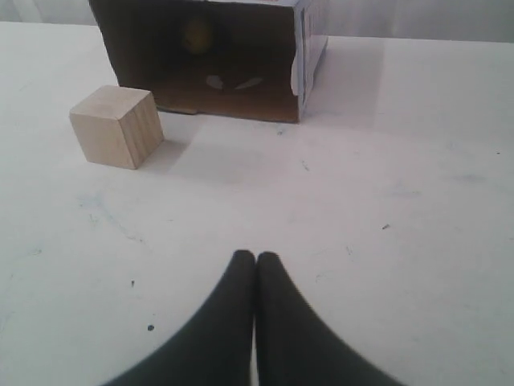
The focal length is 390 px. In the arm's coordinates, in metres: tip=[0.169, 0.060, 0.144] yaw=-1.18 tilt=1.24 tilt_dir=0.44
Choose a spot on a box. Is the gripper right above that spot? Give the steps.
Box: at (307, 50)
Going straight down, the gripper lands: below the picture
Gap right in the picture ~ 0.050 m
Gap up in the picture ~ 0.372 m
Picture right, in the arm's axes = (cos(yaw), sin(yaw)) = (cos(-1.18), sin(-1.18)) = (0.381, -0.925)
Picture up, in the arm's axes = (-sin(yaw), cos(yaw)) = (0.925, 0.381)
Move = gap right * picture right + gap up * picture up = 0.050 * (0.381, -0.925) + 0.372 * (0.925, 0.381) = (0.363, 0.095) m
New position = tip + move = (0.169, 0.060) + (0.363, 0.095) = (0.532, 0.155) m
Distance to move = sqrt(0.363**2 + 0.095**2) = 0.375 m
Lined up (within 0.02 m)? 0.375 >= 0.02, so no
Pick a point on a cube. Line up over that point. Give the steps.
Cube: at (120, 125)
Going straight down, the gripper lands: below the picture
Gap right in the picture ~ -0.139 m
Gap up in the picture ~ 0.251 m
Picture right, in the arm's axes = (cos(yaw), sin(yaw)) = (cos(-1.18), sin(-1.18)) = (0.381, -0.925)
Picture up, in the arm's axes = (-sin(yaw), cos(yaw)) = (0.925, 0.381)
Move = gap right * picture right + gap up * picture up = -0.139 * (0.381, -0.925) + 0.251 * (0.925, 0.381) = (0.179, 0.224) m
New position = tip + move = (0.169, 0.060) + (0.179, 0.224) = (0.348, 0.284) m
Distance to move = sqrt(0.179**2 + 0.224**2) = 0.287 m
Lined up already (within 0.02 m)? 0.287 >= 0.02, so no
